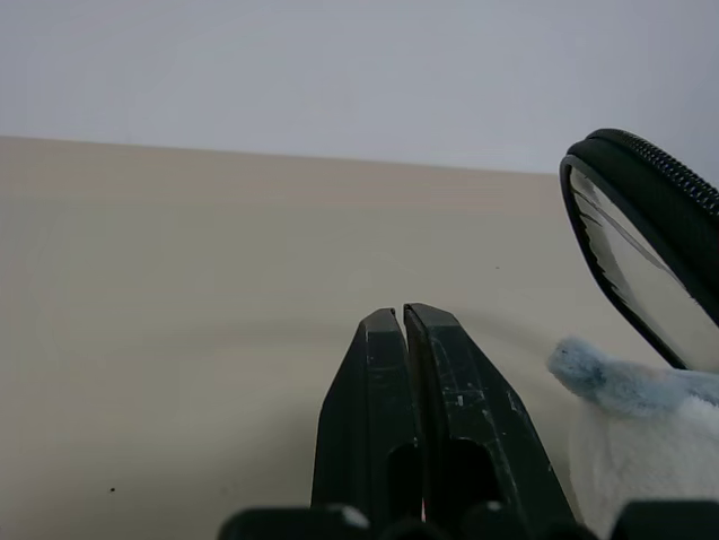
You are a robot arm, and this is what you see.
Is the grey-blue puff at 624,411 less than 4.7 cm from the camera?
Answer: no
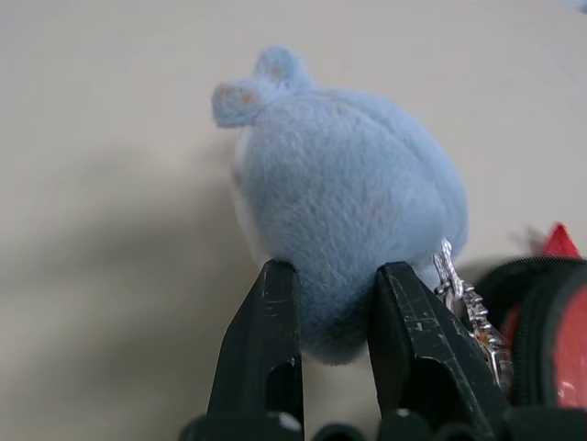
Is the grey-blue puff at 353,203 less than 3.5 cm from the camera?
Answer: no
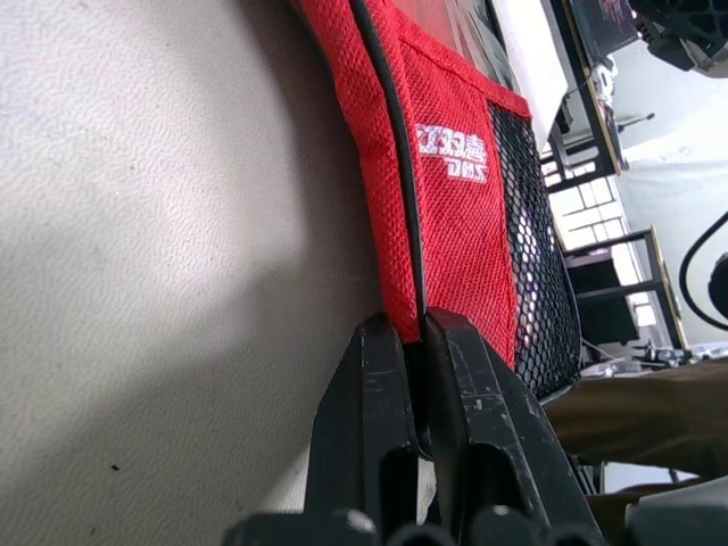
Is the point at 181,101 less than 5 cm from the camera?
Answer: no
